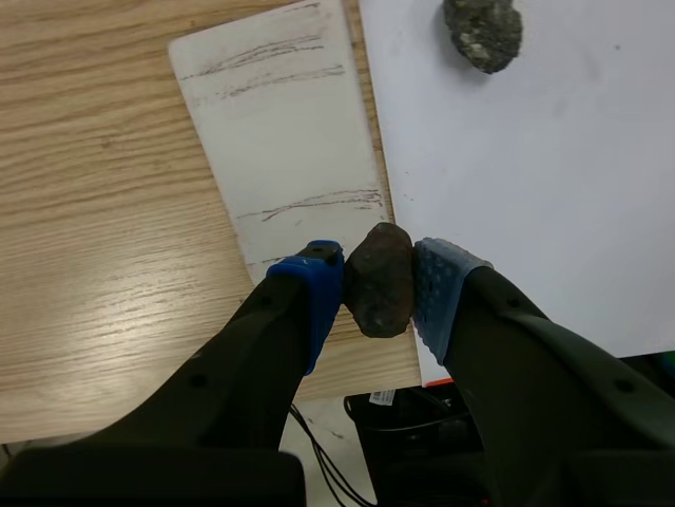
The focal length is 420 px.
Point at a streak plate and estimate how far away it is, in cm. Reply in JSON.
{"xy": [286, 138], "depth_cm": 15.4}
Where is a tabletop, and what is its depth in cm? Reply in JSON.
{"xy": [96, 211], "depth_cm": 18.2}
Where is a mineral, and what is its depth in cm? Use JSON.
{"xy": [380, 283], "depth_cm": 12.8}
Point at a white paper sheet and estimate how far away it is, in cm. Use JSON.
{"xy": [548, 158], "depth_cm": 16.7}
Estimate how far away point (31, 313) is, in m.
0.207
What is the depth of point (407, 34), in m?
0.148
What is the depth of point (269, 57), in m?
0.141
